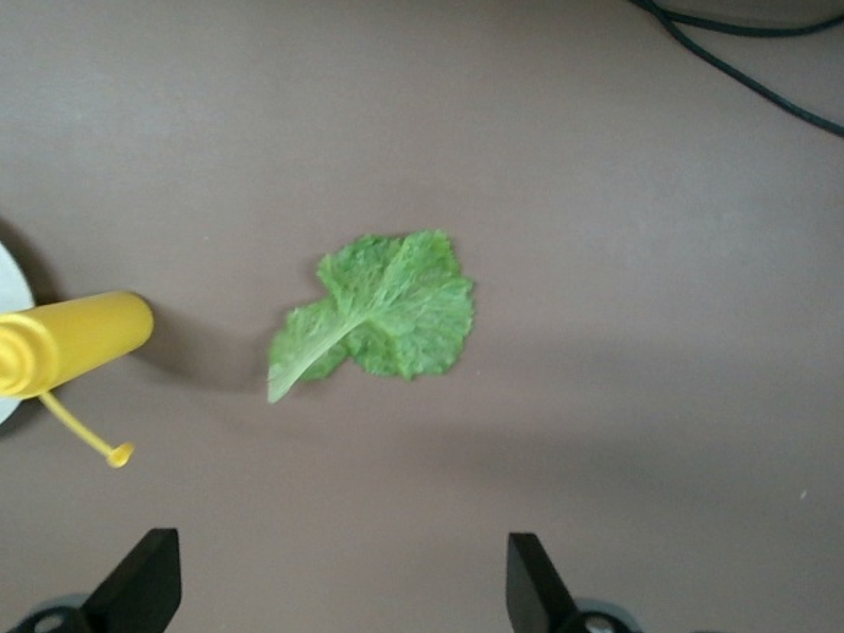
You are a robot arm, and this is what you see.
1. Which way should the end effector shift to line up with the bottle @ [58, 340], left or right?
left
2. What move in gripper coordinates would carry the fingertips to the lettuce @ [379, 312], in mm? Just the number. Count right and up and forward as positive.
+9, +52, +259
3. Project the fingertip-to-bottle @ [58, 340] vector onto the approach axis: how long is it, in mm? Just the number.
150
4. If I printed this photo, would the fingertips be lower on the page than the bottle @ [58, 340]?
yes
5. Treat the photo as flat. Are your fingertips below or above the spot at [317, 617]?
above
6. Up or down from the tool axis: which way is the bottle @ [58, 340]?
up
